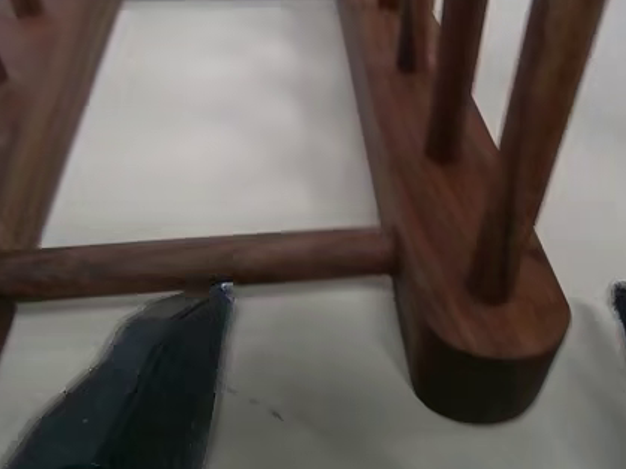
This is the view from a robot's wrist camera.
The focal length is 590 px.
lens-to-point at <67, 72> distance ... 0.160 m
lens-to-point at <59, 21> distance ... 0.168 m
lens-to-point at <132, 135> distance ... 0.166 m
